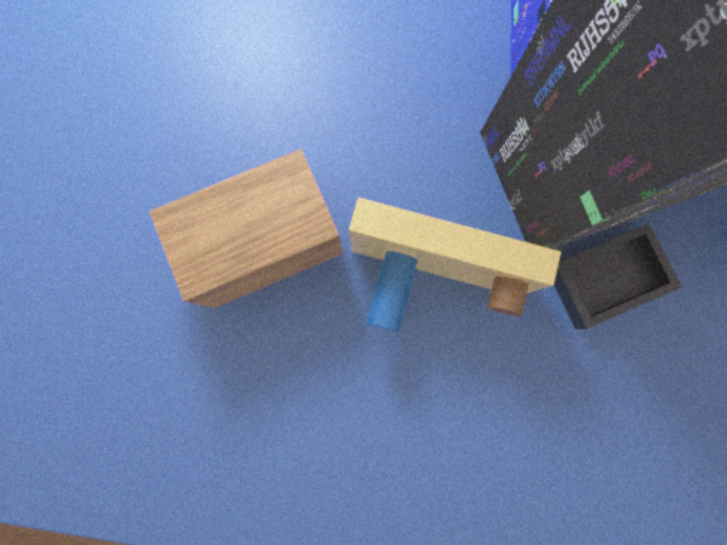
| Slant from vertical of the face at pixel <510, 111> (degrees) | 0 |
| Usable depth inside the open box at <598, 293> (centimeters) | 1.3 |
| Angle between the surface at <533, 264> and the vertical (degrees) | 90 |
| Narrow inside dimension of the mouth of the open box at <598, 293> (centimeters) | 3.7 |
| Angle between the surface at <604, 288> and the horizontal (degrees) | 0 |
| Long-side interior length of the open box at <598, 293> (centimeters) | 6.2 |
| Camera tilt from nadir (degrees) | 8 |
